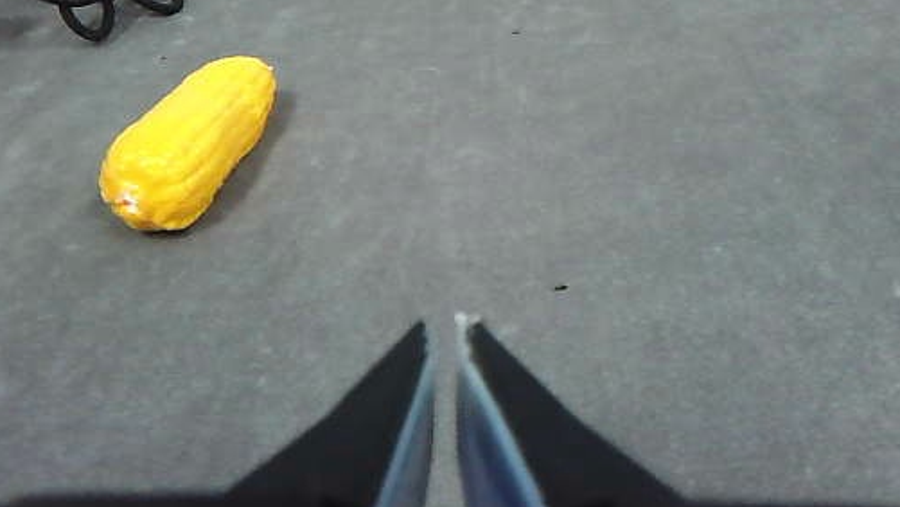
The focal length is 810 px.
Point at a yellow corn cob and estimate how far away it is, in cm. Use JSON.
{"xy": [166, 166], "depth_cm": 33.4}
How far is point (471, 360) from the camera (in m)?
0.113
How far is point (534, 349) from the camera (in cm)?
28.4
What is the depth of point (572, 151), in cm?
38.7
